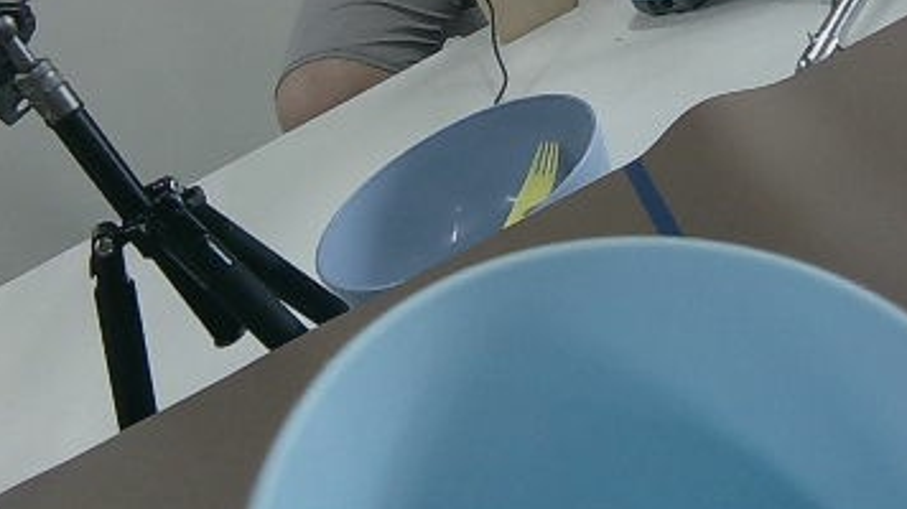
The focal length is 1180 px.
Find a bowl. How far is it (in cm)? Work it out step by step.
Location: (444, 192)
Endpoints: (316, 266), (592, 113)
Apparent size = sqrt((592 - 316)^2 + (266 - 113)^2) = 316 px
Real size ≈ 19.6 cm
Depth = focal length * real size / apparent size = 1180 * 19.6 / 316 = 73.2 cm
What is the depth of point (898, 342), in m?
0.185
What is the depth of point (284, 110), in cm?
135.6
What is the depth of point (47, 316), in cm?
116.9
